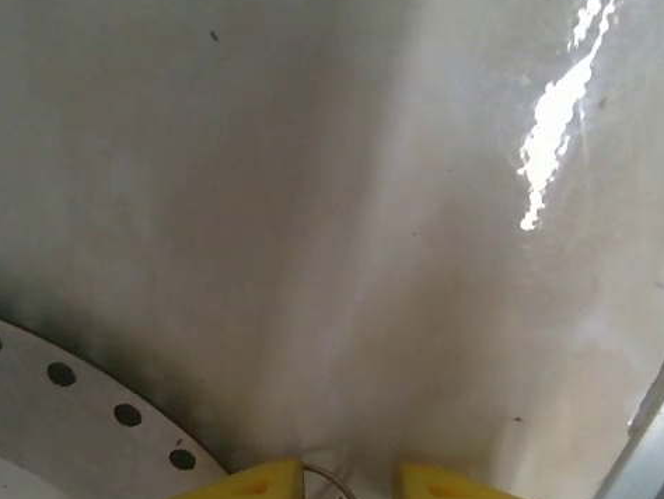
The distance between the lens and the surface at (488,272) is 8 centimetres.
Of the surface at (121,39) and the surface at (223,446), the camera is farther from the surface at (223,446).
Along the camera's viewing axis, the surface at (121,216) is 8 centimetres out.
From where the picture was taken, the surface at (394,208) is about 7 centimetres away.
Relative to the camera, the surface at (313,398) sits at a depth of 9 centimetres.
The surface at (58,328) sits 9 centimetres from the camera.
